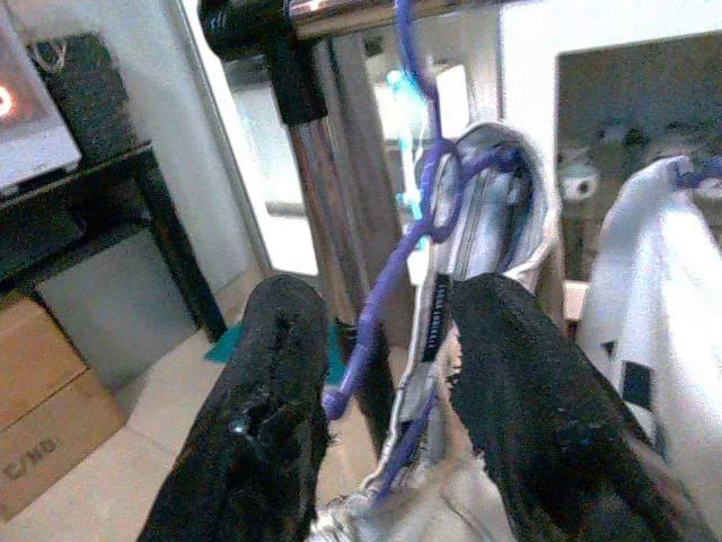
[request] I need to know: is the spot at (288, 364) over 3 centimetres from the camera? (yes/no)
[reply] yes
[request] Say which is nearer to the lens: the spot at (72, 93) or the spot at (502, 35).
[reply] the spot at (502, 35)
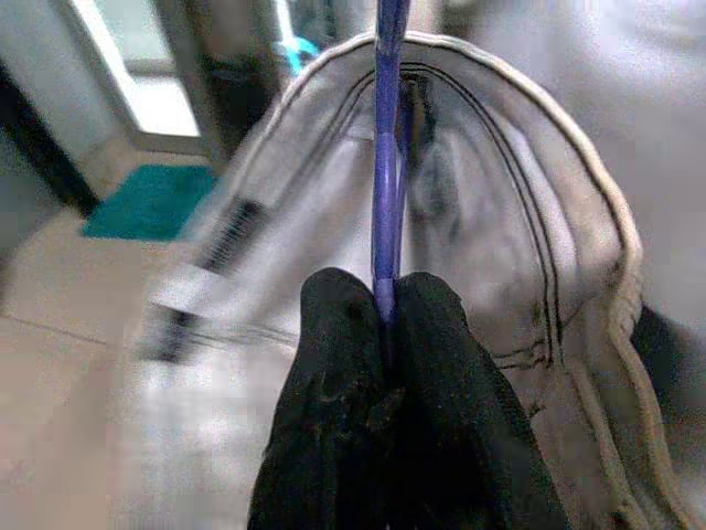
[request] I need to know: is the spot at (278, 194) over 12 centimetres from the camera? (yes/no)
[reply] yes
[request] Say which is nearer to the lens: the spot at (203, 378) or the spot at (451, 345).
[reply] the spot at (451, 345)
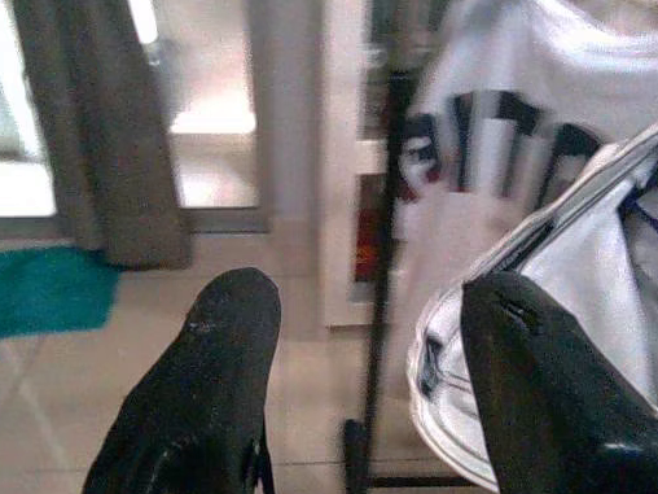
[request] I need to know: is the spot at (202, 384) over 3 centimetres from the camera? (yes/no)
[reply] yes
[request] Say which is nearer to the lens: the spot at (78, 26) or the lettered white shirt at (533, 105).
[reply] the lettered white shirt at (533, 105)
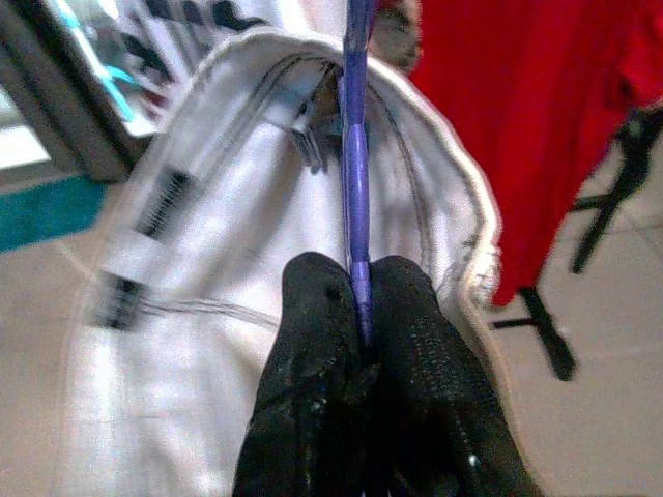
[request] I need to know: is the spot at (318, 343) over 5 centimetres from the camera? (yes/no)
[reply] yes
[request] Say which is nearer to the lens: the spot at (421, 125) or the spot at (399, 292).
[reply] the spot at (399, 292)
